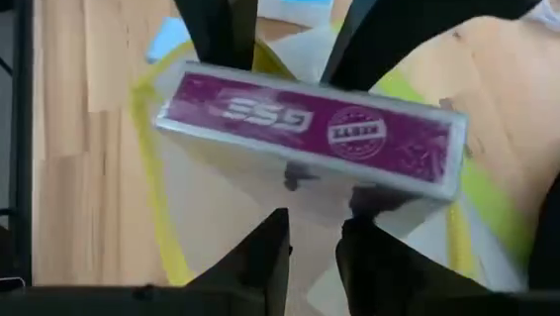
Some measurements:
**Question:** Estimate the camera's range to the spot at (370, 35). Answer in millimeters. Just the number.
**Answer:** 69

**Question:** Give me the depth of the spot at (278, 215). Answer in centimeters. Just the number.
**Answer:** 9.8

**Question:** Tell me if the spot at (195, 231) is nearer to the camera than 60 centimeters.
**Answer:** Yes

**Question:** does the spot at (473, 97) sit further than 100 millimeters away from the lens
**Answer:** Yes

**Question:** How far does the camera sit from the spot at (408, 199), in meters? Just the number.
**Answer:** 0.068

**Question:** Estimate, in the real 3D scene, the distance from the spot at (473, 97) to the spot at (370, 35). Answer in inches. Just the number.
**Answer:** 10.2

